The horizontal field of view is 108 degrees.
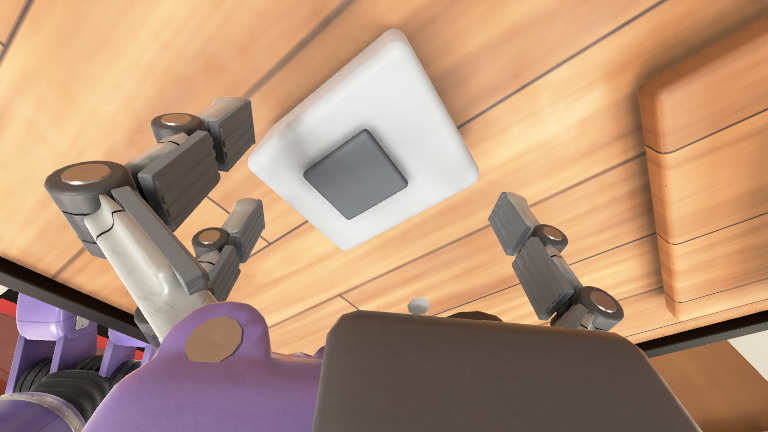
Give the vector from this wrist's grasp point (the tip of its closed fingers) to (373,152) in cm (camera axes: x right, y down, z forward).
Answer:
(-0.5, -2.2, 0.7)

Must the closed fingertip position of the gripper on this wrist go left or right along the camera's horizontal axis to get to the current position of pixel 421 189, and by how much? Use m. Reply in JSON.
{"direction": "right", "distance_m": 0.025}

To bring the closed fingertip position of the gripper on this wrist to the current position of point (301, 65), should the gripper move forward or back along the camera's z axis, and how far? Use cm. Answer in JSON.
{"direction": "forward", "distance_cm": 3.9}

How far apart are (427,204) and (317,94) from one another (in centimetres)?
9.8

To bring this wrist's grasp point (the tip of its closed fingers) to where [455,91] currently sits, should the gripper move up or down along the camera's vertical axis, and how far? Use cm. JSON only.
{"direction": "up", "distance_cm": 7.5}

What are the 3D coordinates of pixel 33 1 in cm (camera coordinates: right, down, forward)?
(-21.0, -12.9, 17.0)

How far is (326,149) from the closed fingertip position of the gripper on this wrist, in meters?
0.043

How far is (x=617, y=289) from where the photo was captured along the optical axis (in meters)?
0.352

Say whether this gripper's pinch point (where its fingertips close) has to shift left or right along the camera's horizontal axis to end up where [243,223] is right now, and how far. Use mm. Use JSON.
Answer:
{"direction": "left", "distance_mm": 68}

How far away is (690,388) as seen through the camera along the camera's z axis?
3.220 ft

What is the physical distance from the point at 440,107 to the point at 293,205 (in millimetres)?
113

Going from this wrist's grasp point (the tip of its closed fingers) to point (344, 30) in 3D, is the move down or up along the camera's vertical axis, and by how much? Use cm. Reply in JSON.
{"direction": "up", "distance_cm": 10.4}

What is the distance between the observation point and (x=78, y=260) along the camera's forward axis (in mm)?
311

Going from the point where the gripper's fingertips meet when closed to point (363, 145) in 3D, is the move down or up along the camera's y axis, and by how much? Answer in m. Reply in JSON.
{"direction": "up", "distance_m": 0.025}

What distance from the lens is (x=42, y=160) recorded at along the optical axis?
0.235m

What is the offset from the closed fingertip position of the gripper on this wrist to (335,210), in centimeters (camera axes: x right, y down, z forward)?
(-3.3, 1.1, 4.1)

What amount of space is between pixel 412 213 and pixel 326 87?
0.097 meters

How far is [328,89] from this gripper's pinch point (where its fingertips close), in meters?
0.063

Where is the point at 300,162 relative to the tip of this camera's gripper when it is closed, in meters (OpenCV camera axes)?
(-0.050, -0.018, 0.018)

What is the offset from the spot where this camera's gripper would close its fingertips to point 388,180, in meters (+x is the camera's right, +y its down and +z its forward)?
(0.004, -0.007, 0.018)
